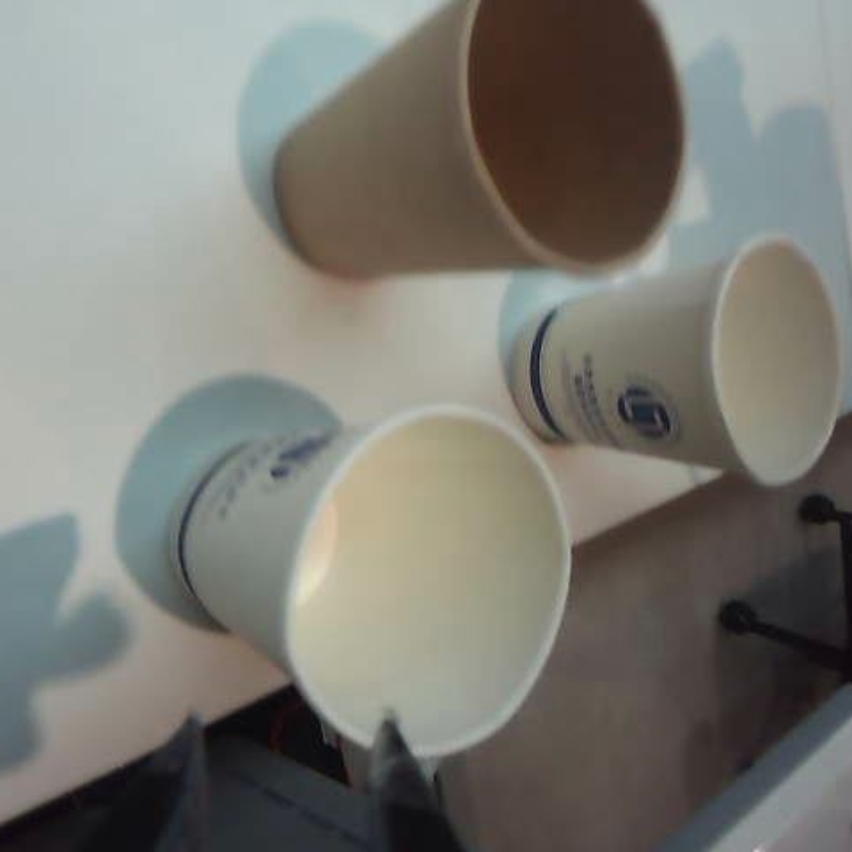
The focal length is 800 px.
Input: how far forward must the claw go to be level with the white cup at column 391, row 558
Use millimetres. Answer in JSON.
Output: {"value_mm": 113}
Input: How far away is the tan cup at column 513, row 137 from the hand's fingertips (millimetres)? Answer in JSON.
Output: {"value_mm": 176}
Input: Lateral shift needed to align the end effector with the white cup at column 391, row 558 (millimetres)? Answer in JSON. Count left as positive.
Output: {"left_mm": -15}
